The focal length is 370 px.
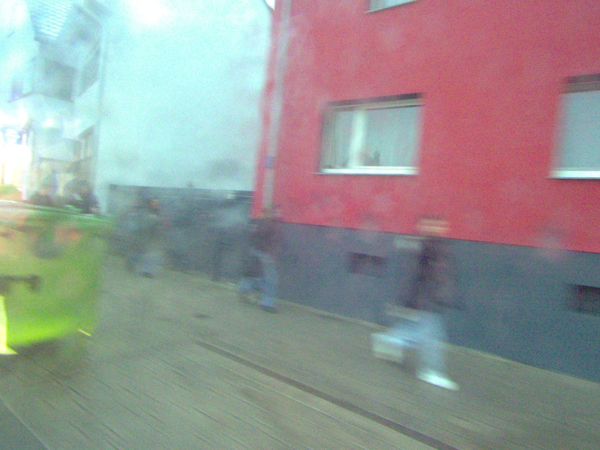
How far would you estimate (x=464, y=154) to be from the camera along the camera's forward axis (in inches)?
198

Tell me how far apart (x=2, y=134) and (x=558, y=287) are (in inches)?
765

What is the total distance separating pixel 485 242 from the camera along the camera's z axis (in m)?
4.78

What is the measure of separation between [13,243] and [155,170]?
29.5 feet

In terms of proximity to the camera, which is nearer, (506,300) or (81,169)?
(506,300)

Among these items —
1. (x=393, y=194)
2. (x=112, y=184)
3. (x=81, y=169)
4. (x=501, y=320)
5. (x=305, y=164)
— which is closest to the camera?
(x=501, y=320)

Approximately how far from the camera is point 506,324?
15.0 ft

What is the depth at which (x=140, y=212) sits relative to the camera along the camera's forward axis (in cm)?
764

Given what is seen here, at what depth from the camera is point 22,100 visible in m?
14.9

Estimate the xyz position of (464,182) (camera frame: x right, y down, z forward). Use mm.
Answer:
(2273, -569, 4995)

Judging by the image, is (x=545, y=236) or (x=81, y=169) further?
(x=81, y=169)

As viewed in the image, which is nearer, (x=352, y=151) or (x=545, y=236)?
(x=545, y=236)

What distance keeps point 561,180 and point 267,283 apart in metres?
4.25

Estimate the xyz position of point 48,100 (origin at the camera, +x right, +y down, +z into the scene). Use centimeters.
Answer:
(-906, -431, 1415)

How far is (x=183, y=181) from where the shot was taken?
40.4 feet

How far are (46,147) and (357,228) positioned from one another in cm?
1338

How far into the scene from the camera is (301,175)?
6658 millimetres

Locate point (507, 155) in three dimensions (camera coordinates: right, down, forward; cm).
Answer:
(273, -87, 470)

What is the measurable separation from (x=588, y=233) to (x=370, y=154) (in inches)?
134

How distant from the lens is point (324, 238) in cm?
630

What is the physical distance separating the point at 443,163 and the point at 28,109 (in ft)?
50.3

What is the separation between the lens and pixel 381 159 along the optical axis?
248 inches

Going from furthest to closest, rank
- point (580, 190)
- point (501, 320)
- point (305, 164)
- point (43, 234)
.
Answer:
point (305, 164)
point (501, 320)
point (580, 190)
point (43, 234)
